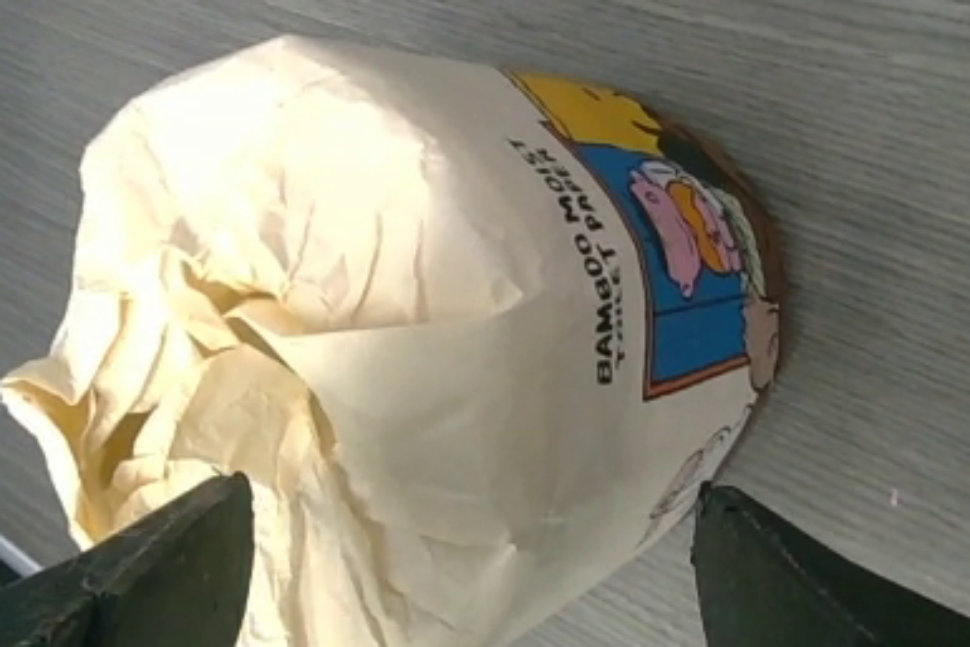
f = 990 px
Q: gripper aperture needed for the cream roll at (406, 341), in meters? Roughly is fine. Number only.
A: 0.10
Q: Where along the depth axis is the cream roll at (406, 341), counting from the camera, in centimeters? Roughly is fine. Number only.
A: 13
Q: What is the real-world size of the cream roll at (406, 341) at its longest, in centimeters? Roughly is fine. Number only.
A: 15
